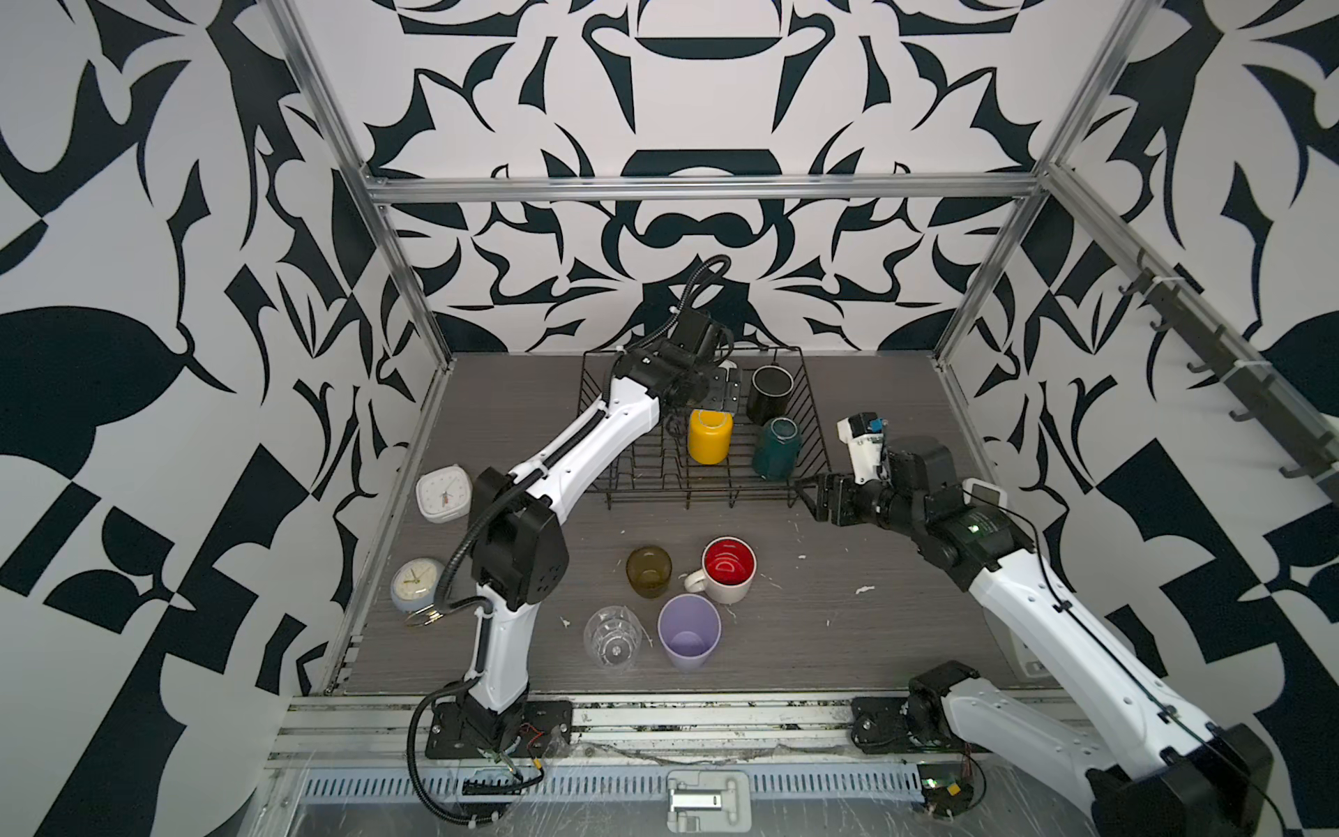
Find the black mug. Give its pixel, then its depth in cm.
(772, 386), 101.8 cm
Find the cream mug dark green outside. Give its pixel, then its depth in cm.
(780, 437), 92.1 cm
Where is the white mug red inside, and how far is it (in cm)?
(729, 568), 89.6 cm
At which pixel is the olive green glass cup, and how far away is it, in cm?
(648, 570), 89.5 cm
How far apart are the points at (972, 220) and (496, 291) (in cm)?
97.4
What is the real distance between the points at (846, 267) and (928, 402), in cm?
36.4
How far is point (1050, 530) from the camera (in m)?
0.935
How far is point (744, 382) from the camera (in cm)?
104.1
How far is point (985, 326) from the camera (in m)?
1.135
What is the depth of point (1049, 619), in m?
0.470
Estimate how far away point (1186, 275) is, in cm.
69.6
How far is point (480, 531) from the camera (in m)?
0.443
